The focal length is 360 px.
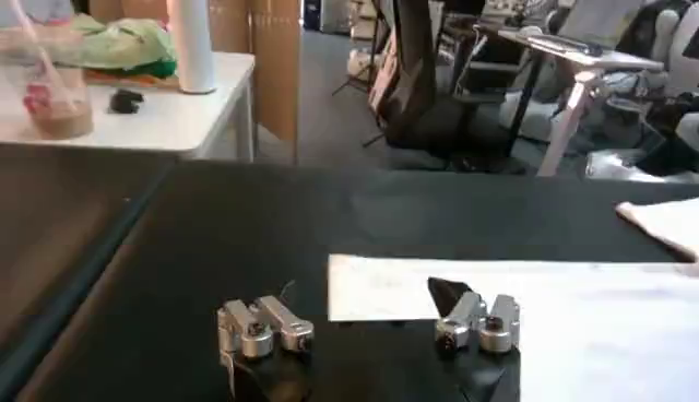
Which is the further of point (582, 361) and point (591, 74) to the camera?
point (591, 74)

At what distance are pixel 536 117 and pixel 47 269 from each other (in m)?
2.879

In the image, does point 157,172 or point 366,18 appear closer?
point 157,172

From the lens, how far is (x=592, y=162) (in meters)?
1.924

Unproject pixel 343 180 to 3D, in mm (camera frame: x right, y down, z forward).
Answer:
(-4, -26, 454)

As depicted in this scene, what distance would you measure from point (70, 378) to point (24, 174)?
0.296m

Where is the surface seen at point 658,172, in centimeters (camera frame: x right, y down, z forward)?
(157.6, -14.9, 181.2)

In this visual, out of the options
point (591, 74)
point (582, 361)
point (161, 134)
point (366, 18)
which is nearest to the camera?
point (582, 361)

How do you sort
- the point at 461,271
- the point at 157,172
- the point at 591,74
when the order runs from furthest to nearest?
1. the point at 591,74
2. the point at 157,172
3. the point at 461,271

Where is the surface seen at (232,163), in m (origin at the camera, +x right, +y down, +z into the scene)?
(-0.149, -0.049, 0.466)

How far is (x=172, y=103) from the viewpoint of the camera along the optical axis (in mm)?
623

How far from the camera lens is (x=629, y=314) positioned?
307mm

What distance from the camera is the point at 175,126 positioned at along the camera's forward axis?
0.550 meters

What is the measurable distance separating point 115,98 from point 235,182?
12.07 inches

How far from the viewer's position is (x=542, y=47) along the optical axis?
1625mm

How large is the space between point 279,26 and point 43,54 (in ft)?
5.404

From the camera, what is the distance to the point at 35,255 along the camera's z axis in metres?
0.307

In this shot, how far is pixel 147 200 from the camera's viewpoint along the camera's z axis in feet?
1.263

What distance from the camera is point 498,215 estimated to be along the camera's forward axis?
416 mm

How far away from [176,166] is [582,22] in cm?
196.4

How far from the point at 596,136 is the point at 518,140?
27.68 inches

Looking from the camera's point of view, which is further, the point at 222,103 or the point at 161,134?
the point at 222,103

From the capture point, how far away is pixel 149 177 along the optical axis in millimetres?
422
